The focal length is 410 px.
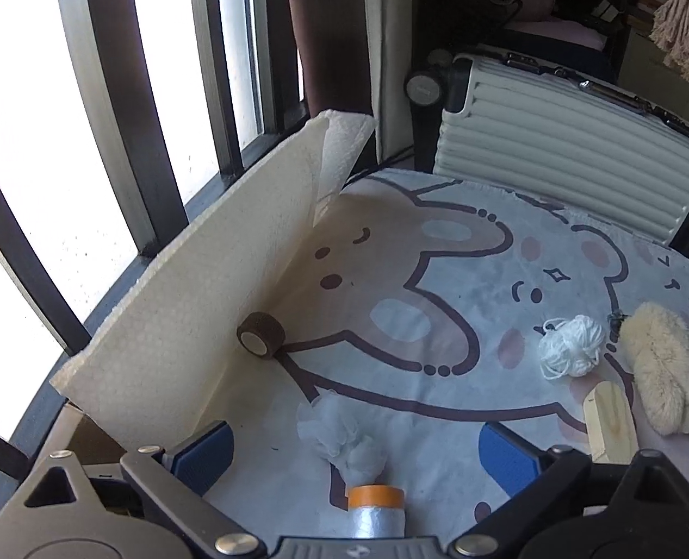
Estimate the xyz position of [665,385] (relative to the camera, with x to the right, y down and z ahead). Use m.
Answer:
(0.322, 0.095, 0.303)

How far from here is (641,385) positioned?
333mm

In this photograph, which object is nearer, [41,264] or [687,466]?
[41,264]

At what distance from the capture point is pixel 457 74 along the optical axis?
1.625 ft

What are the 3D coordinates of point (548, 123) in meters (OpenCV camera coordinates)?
(0.283, -0.229, 0.493)

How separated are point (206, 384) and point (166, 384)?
6.7 cm

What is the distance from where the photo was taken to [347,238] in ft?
1.707

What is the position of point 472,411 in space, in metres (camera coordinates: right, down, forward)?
(0.117, 0.119, 0.345)

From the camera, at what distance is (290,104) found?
59.7 cm

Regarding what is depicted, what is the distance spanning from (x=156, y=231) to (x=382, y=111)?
1.168 feet

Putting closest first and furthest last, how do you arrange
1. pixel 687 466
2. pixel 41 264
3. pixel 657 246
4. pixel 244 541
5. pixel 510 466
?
pixel 244 541 → pixel 510 466 → pixel 41 264 → pixel 687 466 → pixel 657 246

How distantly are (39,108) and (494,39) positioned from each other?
2.391ft

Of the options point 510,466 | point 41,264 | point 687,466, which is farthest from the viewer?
point 687,466

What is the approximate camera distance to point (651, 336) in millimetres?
334

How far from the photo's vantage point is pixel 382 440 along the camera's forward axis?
0.331 m

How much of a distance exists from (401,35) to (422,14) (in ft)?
1.083

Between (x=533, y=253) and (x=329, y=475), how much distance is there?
379 millimetres

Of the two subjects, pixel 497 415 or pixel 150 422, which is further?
pixel 497 415

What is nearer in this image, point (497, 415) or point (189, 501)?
point (189, 501)

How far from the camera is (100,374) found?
0.226 m

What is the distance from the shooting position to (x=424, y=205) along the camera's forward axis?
1.843ft

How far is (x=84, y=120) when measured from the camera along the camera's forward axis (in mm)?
318

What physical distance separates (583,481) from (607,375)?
0.373 meters
